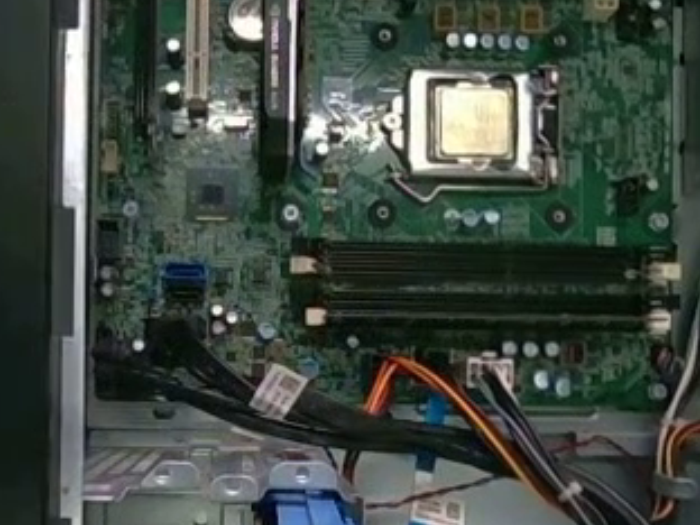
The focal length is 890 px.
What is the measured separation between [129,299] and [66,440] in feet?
0.52

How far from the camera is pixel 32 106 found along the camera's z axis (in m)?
0.21

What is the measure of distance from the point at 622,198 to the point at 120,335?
21.8 centimetres

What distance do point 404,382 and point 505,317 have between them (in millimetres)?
54

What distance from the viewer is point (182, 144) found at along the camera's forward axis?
0.38 m

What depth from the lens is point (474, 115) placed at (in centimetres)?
38.9

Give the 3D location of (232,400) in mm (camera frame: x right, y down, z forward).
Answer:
(-41, 48, 306)

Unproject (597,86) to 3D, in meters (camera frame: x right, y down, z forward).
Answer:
(0.105, -0.074, 0.403)

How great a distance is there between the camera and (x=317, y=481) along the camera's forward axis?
0.746 feet

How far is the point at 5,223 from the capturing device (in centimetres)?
20.9

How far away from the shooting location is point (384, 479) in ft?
1.07

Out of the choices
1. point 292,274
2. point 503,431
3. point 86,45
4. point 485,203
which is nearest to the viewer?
point 86,45

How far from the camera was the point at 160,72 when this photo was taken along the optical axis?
0.38m

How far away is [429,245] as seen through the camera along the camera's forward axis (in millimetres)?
377

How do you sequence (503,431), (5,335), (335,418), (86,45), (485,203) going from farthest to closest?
(485,203) > (503,431) > (335,418) > (86,45) > (5,335)

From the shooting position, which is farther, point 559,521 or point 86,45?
point 559,521

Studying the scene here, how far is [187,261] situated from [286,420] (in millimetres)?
96

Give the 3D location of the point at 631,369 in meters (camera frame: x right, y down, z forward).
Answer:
(0.119, 0.046, 0.389)

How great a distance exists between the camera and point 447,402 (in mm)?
340

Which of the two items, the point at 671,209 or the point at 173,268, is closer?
the point at 173,268

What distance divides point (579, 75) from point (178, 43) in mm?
171

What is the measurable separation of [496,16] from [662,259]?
0.402 feet

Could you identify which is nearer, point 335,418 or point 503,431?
point 335,418
